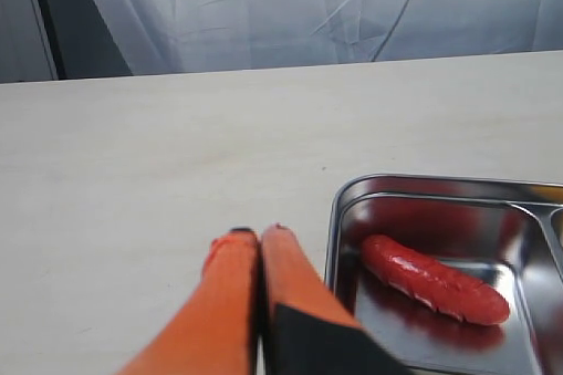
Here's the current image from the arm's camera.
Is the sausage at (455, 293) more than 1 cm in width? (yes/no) yes
